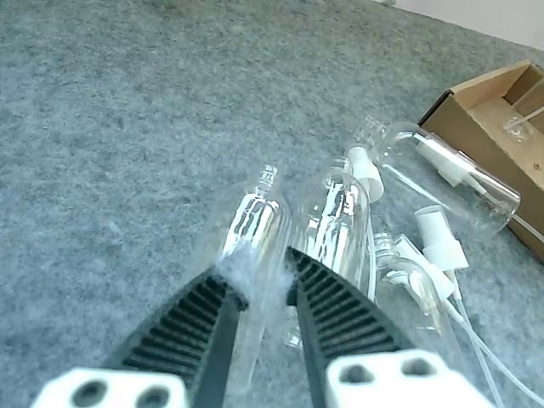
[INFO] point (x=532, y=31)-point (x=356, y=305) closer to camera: point (x=356, y=305)
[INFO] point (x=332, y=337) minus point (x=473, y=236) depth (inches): -6.9
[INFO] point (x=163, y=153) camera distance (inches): 9.0
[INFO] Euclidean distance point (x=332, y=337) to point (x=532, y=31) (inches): 21.4
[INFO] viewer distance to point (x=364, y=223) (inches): 7.8
